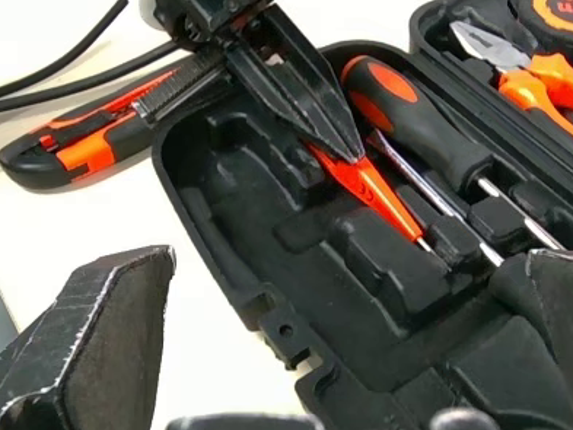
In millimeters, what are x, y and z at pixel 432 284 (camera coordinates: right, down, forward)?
(52, 25, 203)

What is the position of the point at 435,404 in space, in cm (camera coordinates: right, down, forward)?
(4.8, 6.1, 18.1)

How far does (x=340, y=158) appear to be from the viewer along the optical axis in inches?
9.22

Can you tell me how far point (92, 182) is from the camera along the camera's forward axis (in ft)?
0.887

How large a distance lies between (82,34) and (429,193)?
231 millimetres

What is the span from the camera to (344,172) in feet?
0.776

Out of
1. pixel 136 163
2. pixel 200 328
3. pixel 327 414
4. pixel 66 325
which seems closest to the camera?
pixel 66 325

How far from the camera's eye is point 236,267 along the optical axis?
0.216 metres

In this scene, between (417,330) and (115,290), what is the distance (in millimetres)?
148

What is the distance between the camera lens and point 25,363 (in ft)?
0.207

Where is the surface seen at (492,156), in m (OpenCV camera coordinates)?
(0.084, -0.024, 0.233)

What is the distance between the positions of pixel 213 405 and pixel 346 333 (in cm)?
5.3

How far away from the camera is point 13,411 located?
0.058 m

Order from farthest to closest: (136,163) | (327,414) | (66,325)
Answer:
(136,163)
(327,414)
(66,325)

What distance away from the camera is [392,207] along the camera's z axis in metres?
0.223

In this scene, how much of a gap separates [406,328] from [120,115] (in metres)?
0.161

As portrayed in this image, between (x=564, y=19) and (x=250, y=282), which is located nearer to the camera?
(x=250, y=282)

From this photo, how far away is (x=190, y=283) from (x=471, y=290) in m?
0.109

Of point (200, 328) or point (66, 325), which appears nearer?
point (66, 325)

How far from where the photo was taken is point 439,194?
0.230 metres

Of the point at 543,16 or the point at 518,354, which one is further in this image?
the point at 543,16

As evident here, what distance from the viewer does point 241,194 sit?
9.64 inches

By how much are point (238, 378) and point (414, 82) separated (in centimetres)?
15.6
